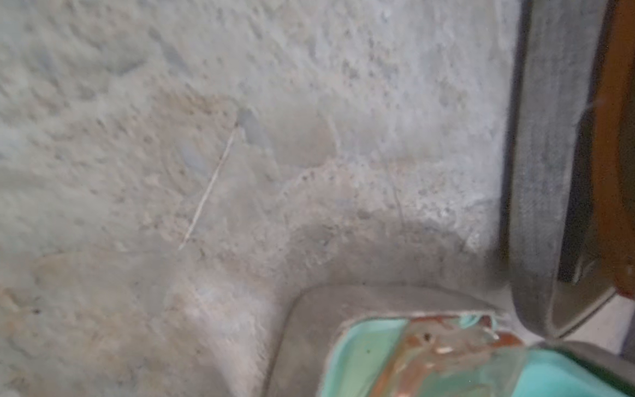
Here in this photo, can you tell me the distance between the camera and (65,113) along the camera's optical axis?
5.0 cm

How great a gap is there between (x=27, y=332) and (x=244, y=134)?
0.166 ft

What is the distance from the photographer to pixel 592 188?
11.8cm

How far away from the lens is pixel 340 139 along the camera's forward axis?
0.269ft

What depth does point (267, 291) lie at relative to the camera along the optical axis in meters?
0.080

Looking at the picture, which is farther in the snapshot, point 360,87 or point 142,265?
point 360,87

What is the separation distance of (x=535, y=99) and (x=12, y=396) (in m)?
0.127

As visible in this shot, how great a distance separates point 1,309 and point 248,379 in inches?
2.16

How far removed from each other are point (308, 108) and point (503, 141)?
64 mm

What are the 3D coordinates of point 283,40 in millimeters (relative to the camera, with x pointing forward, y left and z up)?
(69, 7, 26)

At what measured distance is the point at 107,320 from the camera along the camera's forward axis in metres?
0.060

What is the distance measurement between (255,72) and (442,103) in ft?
0.160

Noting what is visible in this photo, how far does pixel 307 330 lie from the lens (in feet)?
0.262

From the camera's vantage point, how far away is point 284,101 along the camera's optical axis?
7.2 cm

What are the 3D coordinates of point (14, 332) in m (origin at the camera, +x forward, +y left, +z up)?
(0.050, 0.051, -0.021)

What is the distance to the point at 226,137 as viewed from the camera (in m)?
0.066

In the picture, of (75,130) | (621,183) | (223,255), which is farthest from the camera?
(621,183)

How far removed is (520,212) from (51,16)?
11.7cm

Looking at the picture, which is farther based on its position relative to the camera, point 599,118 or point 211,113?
point 599,118

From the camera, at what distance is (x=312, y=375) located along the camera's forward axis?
7.6 centimetres

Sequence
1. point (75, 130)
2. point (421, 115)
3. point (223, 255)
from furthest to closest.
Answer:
point (421, 115) → point (223, 255) → point (75, 130)

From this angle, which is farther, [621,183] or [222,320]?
[621,183]

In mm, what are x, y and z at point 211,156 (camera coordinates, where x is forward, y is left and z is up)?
(65, 20, 7)
